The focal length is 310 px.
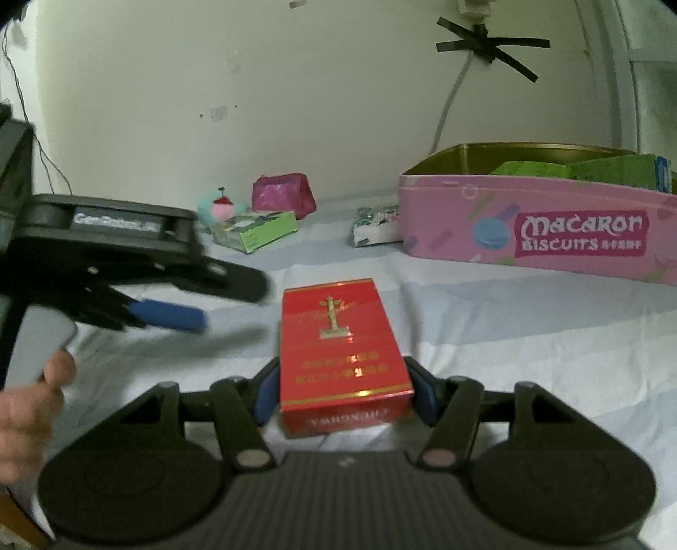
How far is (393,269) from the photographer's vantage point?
24.2 cm

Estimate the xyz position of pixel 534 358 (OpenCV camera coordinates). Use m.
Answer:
(0.095, 0.032, 0.136)

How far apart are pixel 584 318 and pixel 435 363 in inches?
3.87

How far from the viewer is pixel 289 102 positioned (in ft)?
1.52

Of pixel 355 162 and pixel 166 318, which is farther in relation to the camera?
pixel 355 162

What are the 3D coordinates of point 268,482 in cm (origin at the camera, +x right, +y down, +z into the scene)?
(-1.4, 3.4, 4.9)

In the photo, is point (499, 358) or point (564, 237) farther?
point (564, 237)

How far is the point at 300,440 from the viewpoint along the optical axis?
11.6cm

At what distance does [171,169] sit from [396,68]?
47.2 cm

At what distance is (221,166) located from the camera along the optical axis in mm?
529

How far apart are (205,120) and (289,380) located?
569 millimetres

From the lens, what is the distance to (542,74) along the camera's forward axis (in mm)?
377

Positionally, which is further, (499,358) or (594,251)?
(594,251)

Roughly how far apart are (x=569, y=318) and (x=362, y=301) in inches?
4.86

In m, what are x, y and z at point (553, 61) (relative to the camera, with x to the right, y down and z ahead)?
(0.376, -0.423, 0.358)

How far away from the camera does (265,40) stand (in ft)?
1.31

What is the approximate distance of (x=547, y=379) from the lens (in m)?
0.12

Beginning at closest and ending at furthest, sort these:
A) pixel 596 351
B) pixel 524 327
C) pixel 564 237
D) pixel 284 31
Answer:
pixel 596 351 → pixel 524 327 → pixel 564 237 → pixel 284 31

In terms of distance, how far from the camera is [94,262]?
94 mm

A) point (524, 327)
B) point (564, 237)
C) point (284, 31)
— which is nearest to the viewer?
point (524, 327)

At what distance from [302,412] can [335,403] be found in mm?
12

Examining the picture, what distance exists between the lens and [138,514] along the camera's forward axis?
3.4 cm
